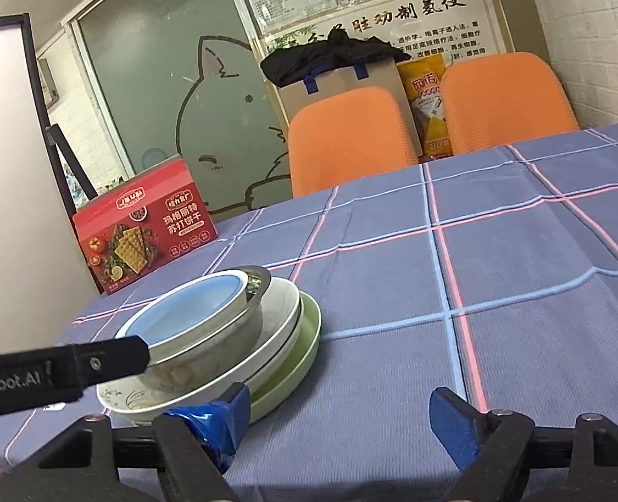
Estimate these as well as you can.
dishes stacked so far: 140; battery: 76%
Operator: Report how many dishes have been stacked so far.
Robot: So far, 140 dishes have been stacked.
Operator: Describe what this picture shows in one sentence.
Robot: A robot gripper is over a table with a blue checked cloth, near a stack of bowls and plates and a red box, with two orange chairs behind.
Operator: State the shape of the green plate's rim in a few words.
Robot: Round, with a curved edge.
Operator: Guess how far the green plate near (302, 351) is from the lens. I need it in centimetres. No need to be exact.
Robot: 28 cm
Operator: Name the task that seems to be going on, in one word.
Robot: Stacking
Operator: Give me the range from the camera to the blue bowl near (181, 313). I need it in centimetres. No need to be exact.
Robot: 34 cm
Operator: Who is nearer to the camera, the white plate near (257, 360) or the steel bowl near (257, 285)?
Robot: The white plate
